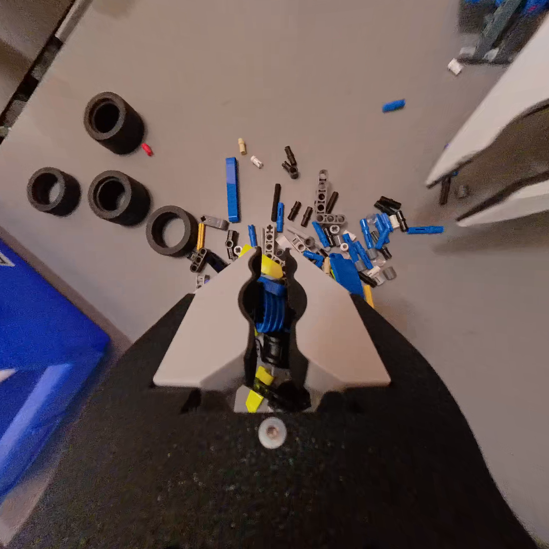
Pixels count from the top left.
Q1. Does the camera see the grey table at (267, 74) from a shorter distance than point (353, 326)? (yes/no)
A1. no

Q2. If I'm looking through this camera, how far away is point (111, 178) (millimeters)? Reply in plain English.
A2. From the viewpoint of this photo, point (111, 178) is 196 millimeters away.

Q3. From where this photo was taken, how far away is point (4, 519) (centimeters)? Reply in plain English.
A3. Looking through the camera, point (4, 519) is about 22.5 centimeters away.

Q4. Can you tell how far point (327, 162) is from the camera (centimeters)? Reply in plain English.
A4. Seen from the camera, point (327, 162) lies at a depth of 19.0 centimeters.

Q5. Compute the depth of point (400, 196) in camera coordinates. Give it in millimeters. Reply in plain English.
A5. The camera is separated from point (400, 196) by 181 millimeters.

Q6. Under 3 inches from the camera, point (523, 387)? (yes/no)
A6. no

